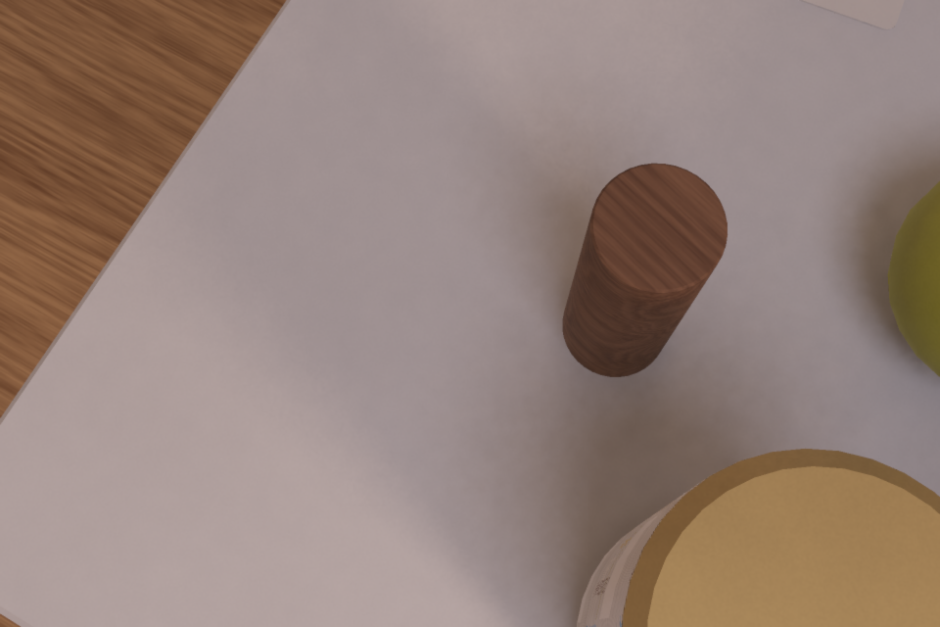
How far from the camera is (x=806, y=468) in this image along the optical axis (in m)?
0.22

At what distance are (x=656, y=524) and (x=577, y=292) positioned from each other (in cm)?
8.4

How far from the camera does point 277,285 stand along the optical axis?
34.9cm

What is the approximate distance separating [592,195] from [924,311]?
3.96 inches

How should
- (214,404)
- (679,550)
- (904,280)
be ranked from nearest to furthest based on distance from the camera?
(679,550) → (904,280) → (214,404)

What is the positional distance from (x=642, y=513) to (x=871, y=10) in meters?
0.17

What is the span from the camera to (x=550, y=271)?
0.35m

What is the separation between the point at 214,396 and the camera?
340 millimetres

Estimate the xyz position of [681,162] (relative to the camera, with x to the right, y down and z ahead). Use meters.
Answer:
(0.063, -0.045, 0.359)

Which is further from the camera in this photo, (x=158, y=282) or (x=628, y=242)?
(x=158, y=282)

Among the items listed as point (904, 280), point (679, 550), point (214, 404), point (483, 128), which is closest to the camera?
point (679, 550)

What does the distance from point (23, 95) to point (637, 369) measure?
3.482 feet

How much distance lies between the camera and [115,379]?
0.34 meters

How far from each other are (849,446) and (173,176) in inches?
8.34

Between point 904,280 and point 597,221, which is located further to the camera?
point 904,280

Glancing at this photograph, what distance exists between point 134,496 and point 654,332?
0.15 metres

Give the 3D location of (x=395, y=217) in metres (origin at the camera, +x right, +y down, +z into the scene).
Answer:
(-0.022, -0.028, 0.354)

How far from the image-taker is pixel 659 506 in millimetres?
332

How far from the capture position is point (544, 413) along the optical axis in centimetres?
33.9

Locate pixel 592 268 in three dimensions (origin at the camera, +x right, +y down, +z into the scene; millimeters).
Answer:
(28, -10, 270)

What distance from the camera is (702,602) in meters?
0.22

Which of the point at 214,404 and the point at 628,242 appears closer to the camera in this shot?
the point at 628,242

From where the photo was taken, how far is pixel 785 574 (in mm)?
219
